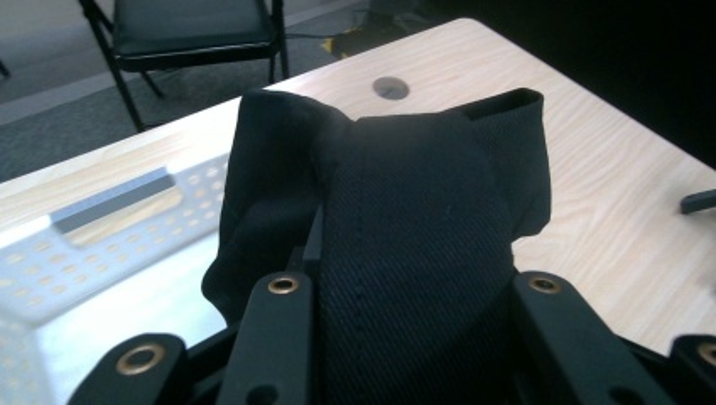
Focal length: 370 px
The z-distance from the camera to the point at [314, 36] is 1731 millimeters.
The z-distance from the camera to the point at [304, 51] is 1655 millimeters.
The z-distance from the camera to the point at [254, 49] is 971 millimeters.
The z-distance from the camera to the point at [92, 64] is 1472 millimeters.
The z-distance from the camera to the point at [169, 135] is 406 millimeters.
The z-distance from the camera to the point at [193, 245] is 330 millimeters.
